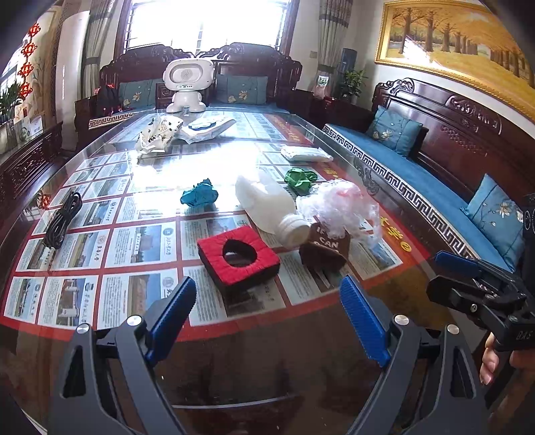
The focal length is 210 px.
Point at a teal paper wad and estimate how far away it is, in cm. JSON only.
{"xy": [199, 197], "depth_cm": 28.3}
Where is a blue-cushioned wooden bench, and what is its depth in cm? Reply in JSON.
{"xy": [418, 174], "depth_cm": 100.9}
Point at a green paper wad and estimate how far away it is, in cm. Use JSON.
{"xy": [301, 179], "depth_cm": 37.5}
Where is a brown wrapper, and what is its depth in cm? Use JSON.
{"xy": [324, 248], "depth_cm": 23.3}
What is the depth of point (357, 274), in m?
0.249
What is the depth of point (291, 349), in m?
0.165
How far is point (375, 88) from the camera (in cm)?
156.5
